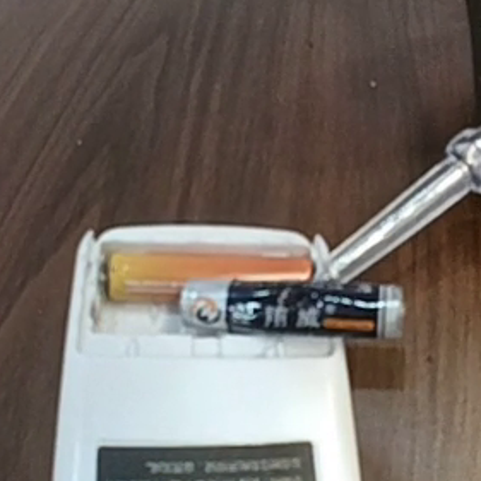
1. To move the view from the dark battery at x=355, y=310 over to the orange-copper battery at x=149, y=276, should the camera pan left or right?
left
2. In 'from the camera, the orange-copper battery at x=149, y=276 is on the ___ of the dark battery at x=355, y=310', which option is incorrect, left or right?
right
